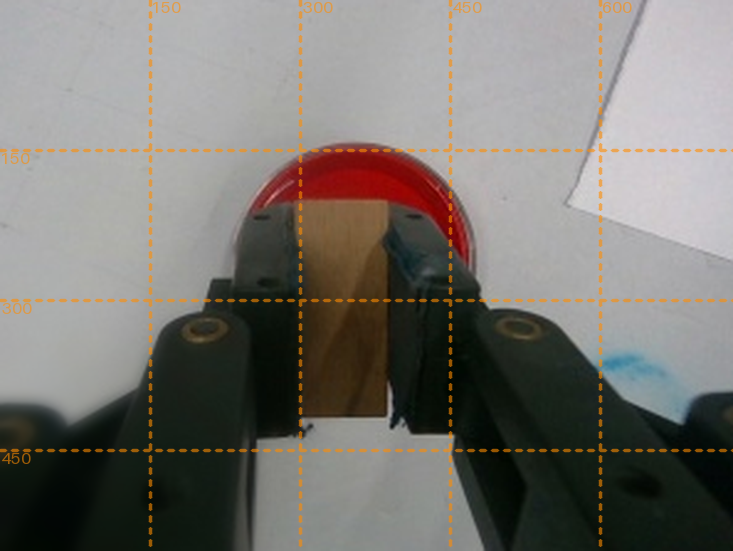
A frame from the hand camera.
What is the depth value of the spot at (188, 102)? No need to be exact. 20 cm.
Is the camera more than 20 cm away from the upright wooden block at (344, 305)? No.
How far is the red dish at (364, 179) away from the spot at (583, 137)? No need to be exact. 8 cm.
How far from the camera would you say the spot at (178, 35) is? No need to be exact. 20 cm.
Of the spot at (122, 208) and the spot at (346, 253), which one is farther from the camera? The spot at (122, 208).
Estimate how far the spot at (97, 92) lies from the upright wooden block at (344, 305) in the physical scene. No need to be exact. 17 cm.
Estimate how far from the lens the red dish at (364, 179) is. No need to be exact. 18 cm.
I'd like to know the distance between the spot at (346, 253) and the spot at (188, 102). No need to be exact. 14 cm.
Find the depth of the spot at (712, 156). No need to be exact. 19 cm.
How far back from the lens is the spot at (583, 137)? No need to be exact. 19 cm.
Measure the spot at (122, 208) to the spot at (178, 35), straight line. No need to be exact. 7 cm.
